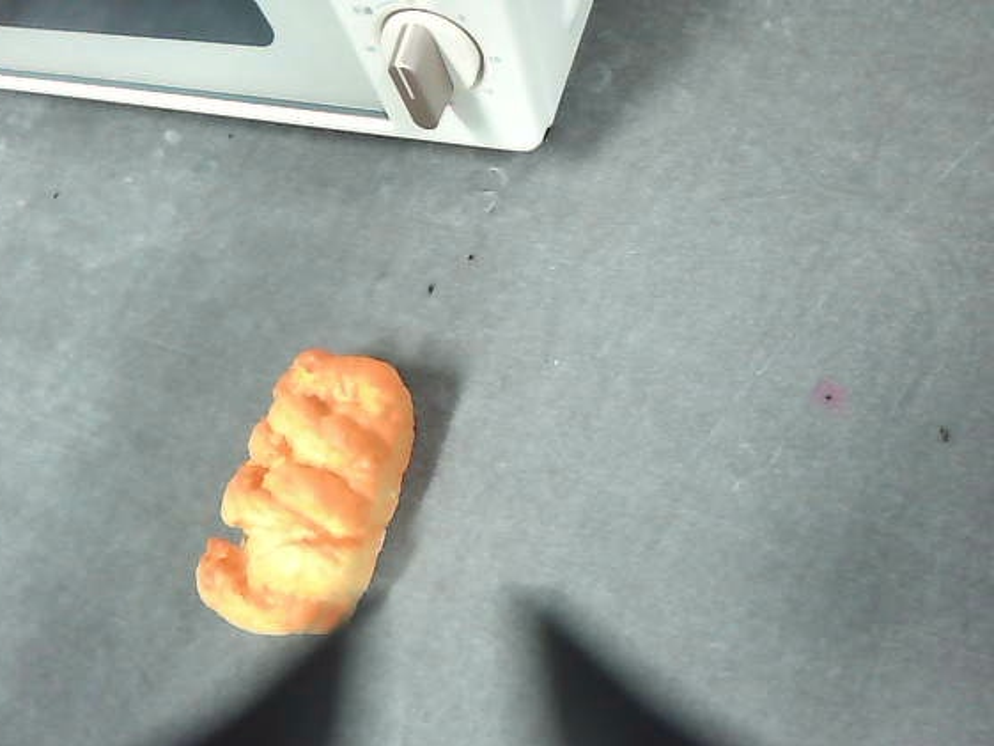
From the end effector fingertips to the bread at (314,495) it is 0.163 m.
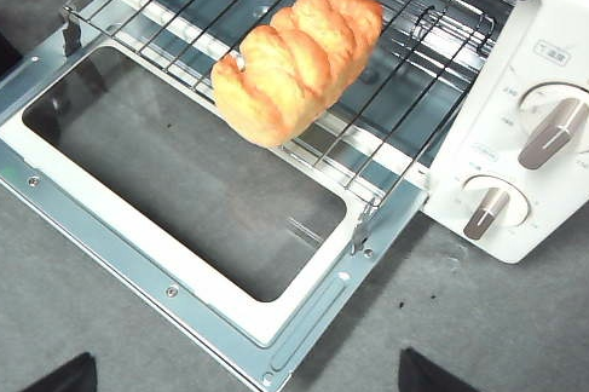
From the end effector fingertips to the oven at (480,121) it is 0.200 m.
